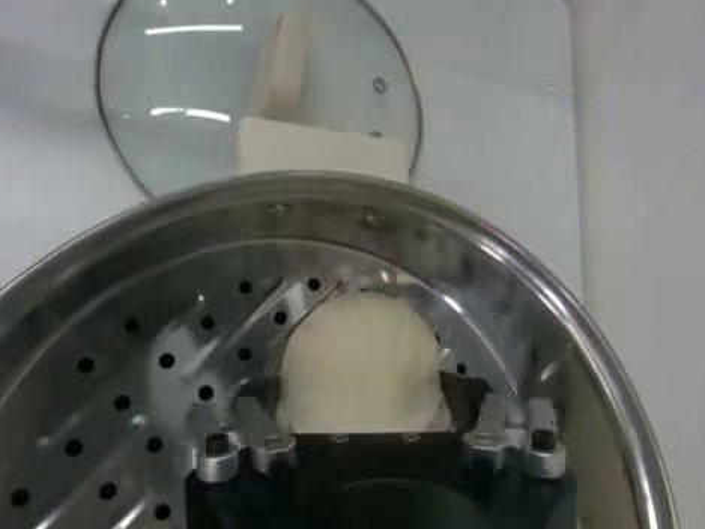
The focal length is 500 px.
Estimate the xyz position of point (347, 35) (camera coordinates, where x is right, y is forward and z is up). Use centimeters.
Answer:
(-0.5, 47.9, 22.0)

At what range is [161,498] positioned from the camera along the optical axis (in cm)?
21.0

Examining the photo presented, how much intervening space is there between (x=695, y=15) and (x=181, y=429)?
0.56 m

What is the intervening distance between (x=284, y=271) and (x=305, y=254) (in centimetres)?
1.8

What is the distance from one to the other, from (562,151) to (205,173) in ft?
1.24

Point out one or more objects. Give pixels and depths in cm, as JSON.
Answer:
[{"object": "perforated tray", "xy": [142, 402], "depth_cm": 21.5}]

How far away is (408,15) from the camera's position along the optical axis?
509 mm

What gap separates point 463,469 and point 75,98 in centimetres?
39.1

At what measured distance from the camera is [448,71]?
0.51m

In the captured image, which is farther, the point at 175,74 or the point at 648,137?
the point at 648,137

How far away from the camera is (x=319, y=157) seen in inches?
8.74

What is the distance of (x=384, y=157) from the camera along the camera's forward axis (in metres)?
0.23

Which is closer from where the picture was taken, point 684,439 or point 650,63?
point 684,439

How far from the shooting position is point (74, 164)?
0.37m

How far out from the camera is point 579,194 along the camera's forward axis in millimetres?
547

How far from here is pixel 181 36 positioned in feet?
1.40

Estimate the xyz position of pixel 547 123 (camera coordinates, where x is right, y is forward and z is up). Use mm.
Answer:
(211, 542, 152)

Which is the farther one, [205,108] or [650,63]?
[650,63]
